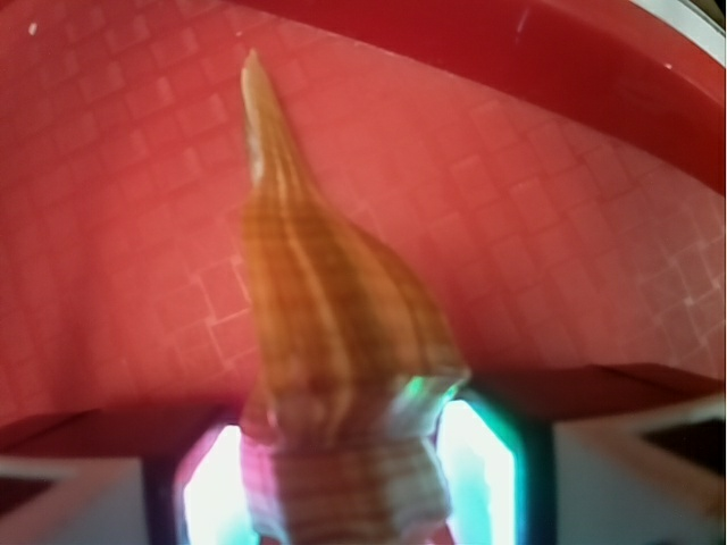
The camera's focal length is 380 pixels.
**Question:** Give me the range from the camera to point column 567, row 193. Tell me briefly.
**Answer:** Maybe 0.072 m.

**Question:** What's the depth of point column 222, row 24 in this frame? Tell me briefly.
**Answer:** Roughly 0.074 m from the viewpoint.

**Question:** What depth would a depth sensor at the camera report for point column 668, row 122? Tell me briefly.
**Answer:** About 0.067 m from the camera.

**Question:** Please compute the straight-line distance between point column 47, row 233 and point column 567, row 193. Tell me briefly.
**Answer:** About 0.104 m apart.

